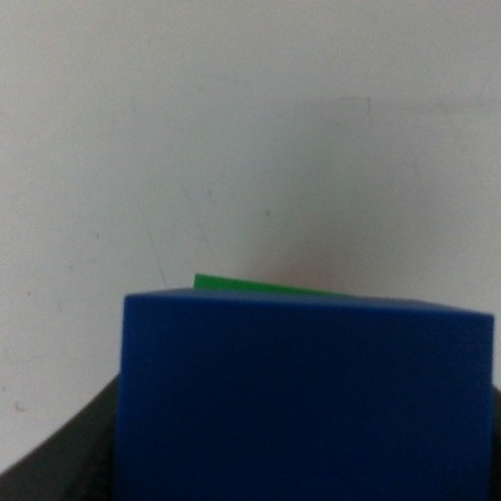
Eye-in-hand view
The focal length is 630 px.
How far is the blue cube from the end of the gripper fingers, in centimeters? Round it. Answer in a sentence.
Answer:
The blue cube is located 3 cm from the end effector's fingertips.
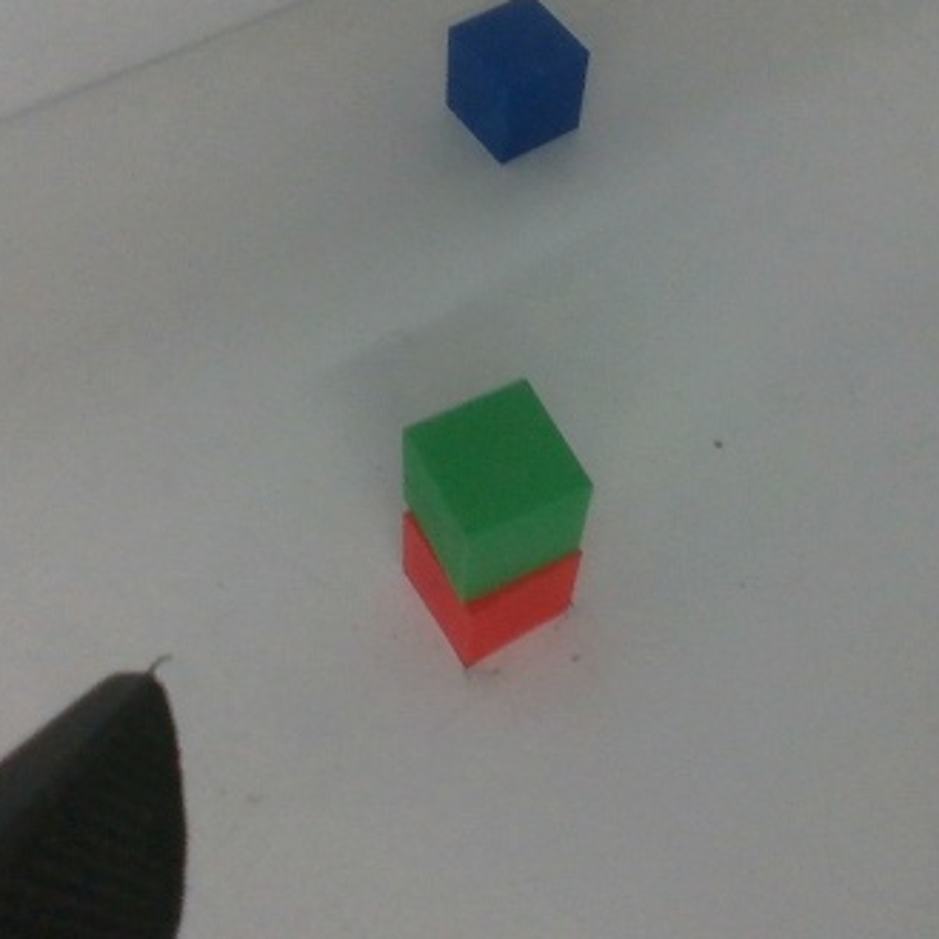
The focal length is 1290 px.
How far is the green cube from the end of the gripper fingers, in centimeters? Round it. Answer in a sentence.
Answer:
The green cube is located 32 cm from the end effector's fingertips.
